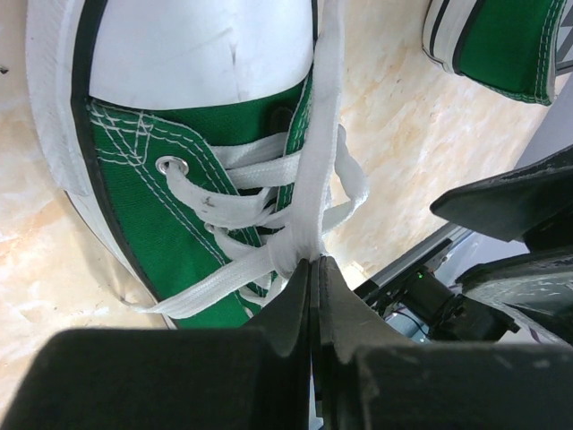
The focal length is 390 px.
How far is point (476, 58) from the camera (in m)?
0.218
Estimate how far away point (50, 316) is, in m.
0.170
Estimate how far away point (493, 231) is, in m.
0.177
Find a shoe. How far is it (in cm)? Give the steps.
Position in the image: (489, 38)
Edges: (422, 36), (555, 52)
Apparent span = sqrt((555 - 422)**2 + (52 - 36)**2) = 134 px
Actual span ~ 7.1 cm
Depth = focal length * actual span / apparent span = 390 * 7.1 / 134 = 20.7 cm
